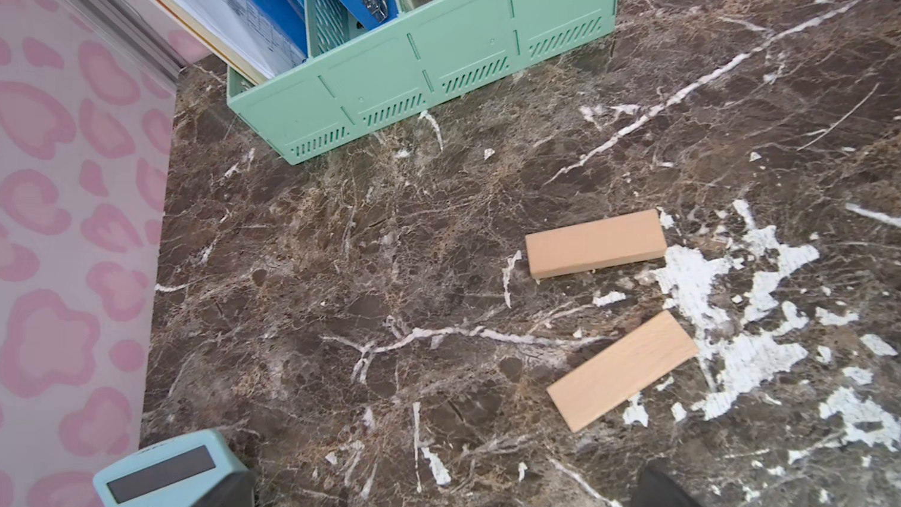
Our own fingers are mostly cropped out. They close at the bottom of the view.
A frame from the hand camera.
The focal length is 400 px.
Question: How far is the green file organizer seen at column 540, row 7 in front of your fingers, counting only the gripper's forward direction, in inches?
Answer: 11.9 in

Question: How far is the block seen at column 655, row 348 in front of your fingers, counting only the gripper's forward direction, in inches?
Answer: 5.4 in

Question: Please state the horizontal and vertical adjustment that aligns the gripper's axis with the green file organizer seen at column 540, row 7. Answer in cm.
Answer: 7.7 cm to the right; 11.7 cm up

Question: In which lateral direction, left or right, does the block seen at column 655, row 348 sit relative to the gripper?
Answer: right

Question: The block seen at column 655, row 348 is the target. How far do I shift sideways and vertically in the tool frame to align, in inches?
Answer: 5.2 in to the right; 2.5 in down

